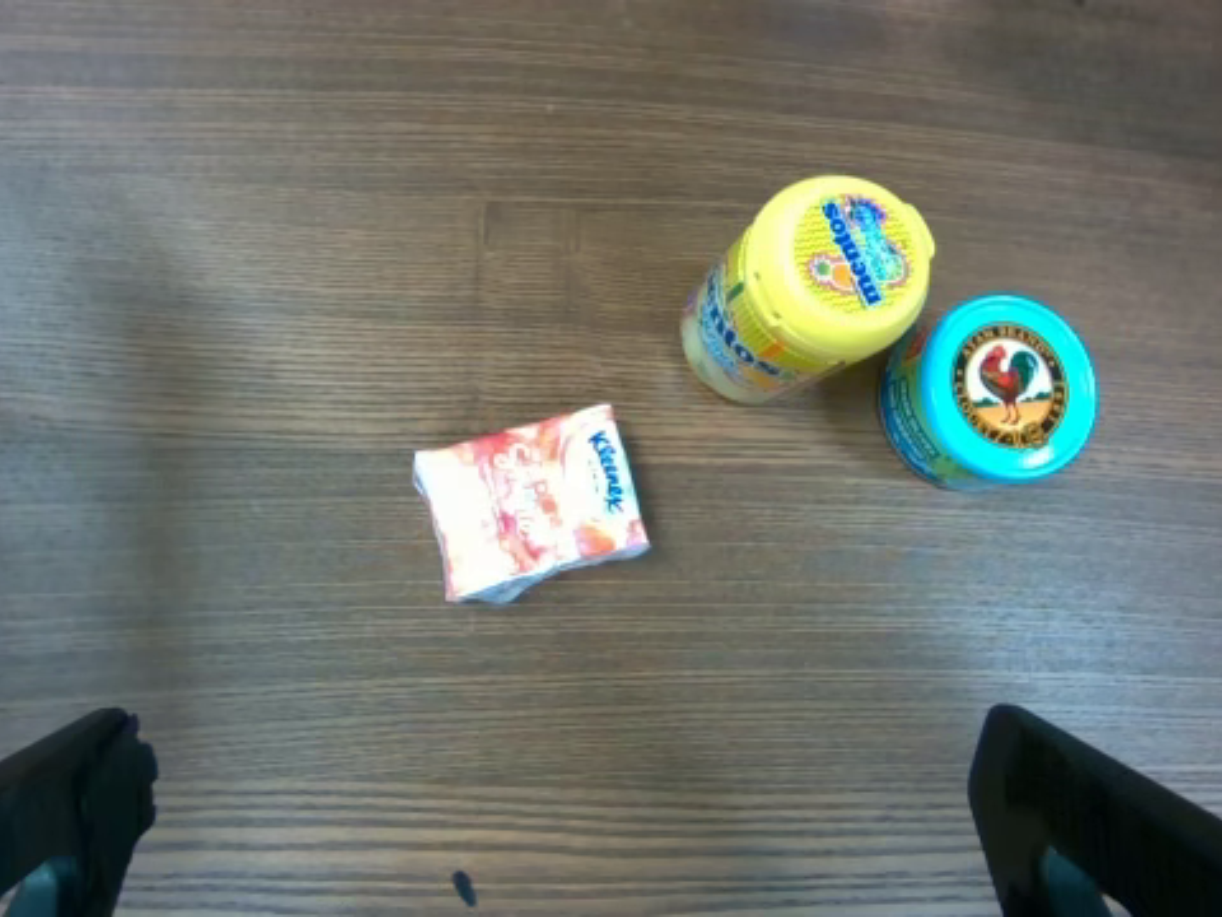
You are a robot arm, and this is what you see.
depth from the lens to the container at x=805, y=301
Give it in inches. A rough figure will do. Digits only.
9

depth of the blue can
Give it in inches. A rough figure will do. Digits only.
12

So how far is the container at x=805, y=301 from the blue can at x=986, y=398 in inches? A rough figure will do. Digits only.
5

